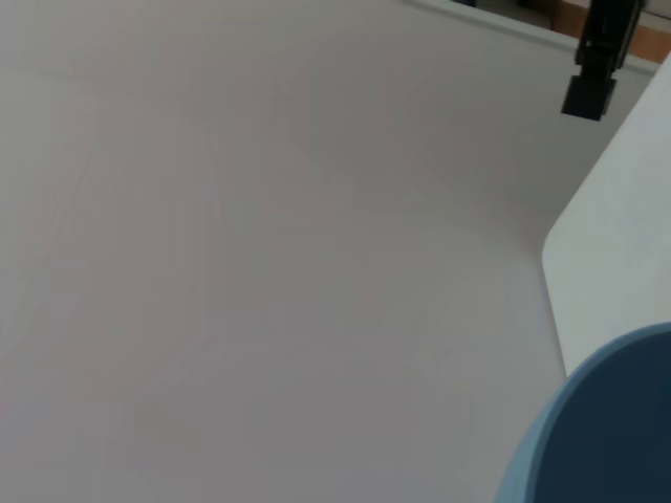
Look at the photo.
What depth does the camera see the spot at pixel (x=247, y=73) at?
around 87.8 cm

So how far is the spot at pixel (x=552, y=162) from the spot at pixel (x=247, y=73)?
around 44.3 cm

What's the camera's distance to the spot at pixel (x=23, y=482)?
around 42.2 cm

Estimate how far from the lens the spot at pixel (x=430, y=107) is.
around 93.9 cm

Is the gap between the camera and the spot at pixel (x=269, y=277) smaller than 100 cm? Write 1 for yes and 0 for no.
1

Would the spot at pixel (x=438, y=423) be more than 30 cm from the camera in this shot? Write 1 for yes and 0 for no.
1

